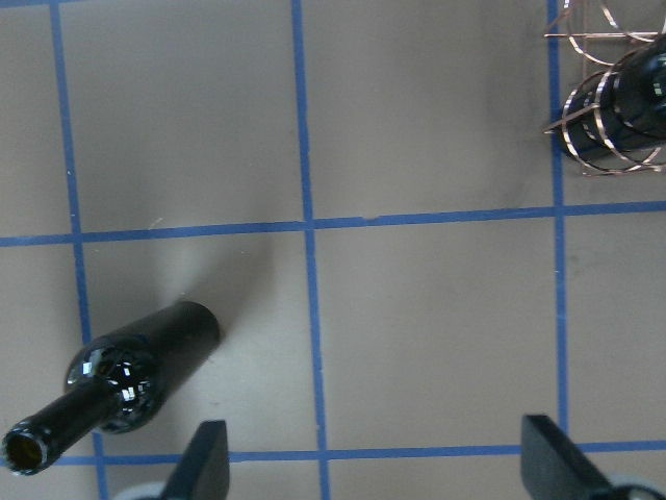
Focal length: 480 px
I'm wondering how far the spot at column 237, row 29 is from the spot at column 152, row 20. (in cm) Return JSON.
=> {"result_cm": 8.6}
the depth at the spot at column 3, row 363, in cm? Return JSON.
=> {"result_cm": 51.1}
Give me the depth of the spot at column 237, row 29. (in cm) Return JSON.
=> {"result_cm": 46.8}
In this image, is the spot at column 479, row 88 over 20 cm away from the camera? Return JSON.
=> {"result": true}
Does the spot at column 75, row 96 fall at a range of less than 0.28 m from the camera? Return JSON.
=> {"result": false}
